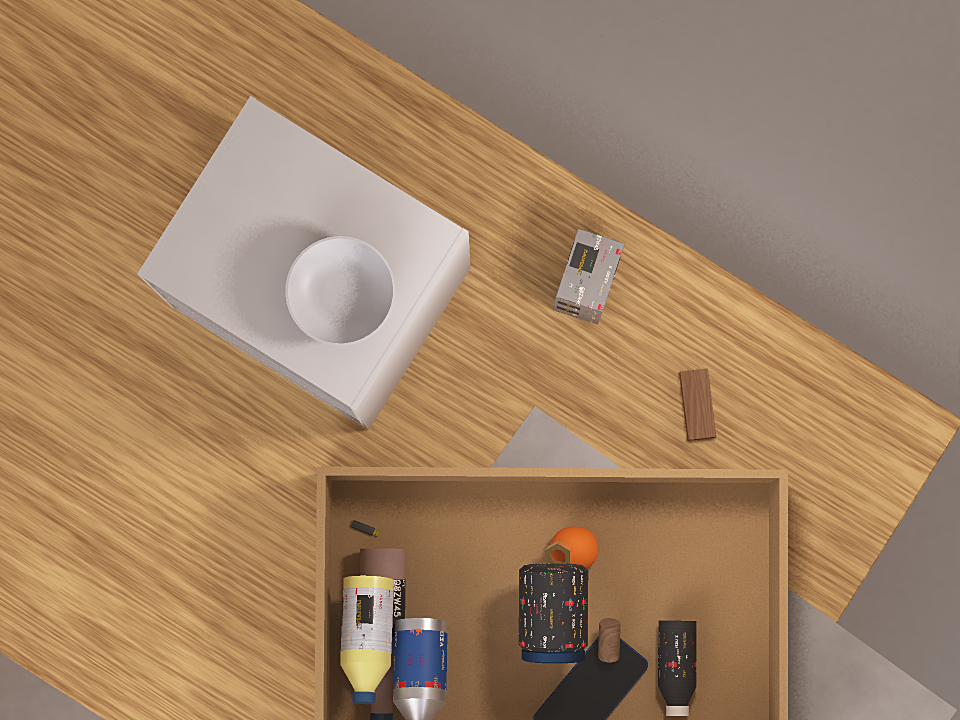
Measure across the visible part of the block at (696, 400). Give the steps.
Physical span ≈ 9.1 cm
Edges: (693, 370), (701, 438)
Span in pixels = √((701 − 693)² + (438 − 370)²) = 68 px
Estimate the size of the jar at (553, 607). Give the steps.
Physical span ≈ 12.8 cm
Edges: (553, 563), (553, 663)
Span in pixels = 663 − 563 = 100 px
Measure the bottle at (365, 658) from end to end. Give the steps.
Physical span ≈ 16.2 cm
Edges: (364, 703), (368, 576)
Span in pixels = √((368 − 364)² + (703 − 576)²) = 127 px
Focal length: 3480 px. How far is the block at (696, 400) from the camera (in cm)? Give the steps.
Distance from the camera = focal length × physical span / span in pixels = 3480 × 9.1 / 68 = 465.7 cm
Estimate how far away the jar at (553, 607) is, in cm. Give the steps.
Distance from the camera = focal length × physical span / span in pixels = 3480 × 12.8 / 100 = 445.4 cm
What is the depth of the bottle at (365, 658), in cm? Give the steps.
Distance from the camera = focal length × physical span / span in pixels = 3480 × 16.2 / 127 = 443.9 cm
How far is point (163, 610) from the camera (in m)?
4.588
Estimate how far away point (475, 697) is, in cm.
457.4
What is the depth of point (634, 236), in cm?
462.3
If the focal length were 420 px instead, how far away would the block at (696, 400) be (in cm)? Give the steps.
Distance from the camera = focal length × physical span / span in pixels = 420 × 9.1 / 68 = 56.2 cm
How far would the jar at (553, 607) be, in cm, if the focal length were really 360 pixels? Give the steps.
Distance from the camera = focal length × physical span / span in pixels = 360 × 12.8 / 100 = 46.1 cm
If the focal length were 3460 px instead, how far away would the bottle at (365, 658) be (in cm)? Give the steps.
Distance from the camera = focal length × physical span / span in pixels = 3460 × 16.2 / 127 = 441.4 cm
